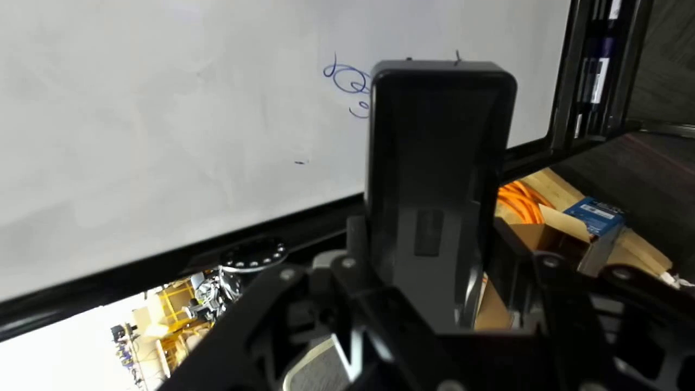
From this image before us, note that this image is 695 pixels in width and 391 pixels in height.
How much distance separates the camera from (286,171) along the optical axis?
34.4 cm

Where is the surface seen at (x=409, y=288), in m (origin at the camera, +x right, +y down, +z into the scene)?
(0.025, 0.039, 0.169)

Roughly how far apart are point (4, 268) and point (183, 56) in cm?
16.6

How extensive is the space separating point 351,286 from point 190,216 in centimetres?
22.6

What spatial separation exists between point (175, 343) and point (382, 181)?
3702mm

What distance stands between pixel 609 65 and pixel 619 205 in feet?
1.984

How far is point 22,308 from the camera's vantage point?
0.247 metres

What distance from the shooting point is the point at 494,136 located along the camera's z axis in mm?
140

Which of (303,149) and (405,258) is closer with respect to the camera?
(405,258)

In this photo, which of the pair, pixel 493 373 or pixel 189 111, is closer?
pixel 493 373

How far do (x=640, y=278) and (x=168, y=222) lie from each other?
279 mm

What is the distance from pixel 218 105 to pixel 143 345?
3.594 metres

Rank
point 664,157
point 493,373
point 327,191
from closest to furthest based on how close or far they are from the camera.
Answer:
point 493,373 → point 327,191 → point 664,157

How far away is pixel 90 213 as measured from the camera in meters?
0.256

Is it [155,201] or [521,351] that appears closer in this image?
[521,351]

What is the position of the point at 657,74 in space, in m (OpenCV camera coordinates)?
(0.785, -0.311, 1.023)

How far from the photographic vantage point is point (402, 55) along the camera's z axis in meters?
0.382

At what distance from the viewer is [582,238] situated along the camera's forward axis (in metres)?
0.872

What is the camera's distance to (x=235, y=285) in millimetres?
335

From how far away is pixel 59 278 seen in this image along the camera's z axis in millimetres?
257

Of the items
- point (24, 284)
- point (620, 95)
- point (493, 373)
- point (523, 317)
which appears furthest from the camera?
point (620, 95)

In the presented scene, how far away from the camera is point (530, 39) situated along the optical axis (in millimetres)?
543

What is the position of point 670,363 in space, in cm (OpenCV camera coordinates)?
(8.1, 4.3, 10.2)
